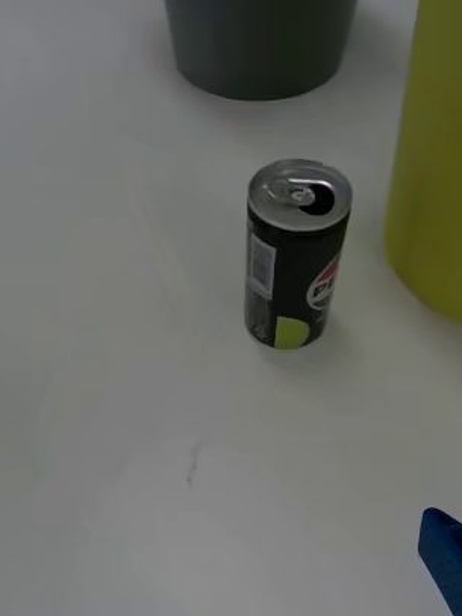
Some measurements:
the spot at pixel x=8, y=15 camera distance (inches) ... 24.6
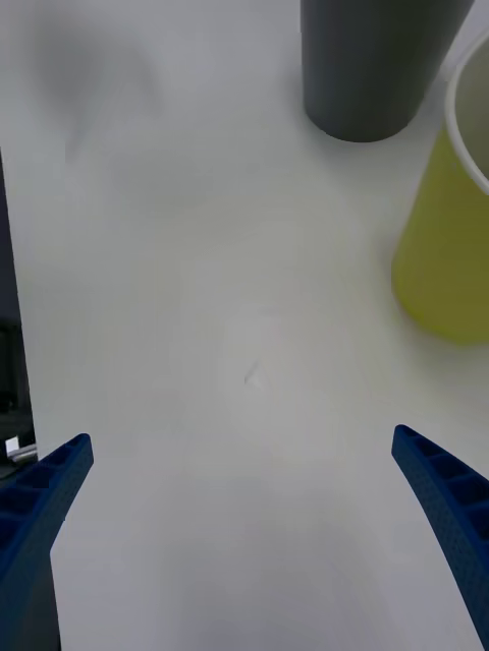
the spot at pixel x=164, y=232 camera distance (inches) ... 19.2
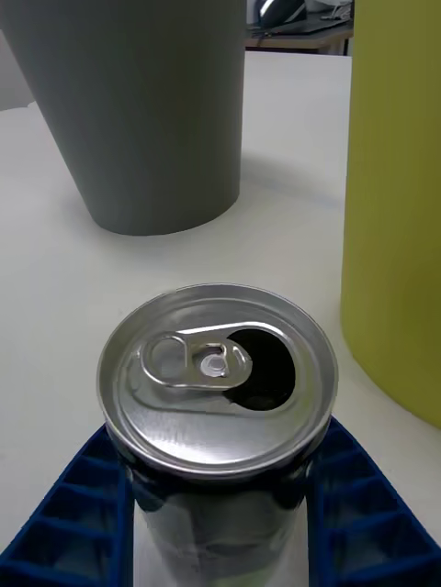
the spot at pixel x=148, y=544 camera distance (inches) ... 5.6
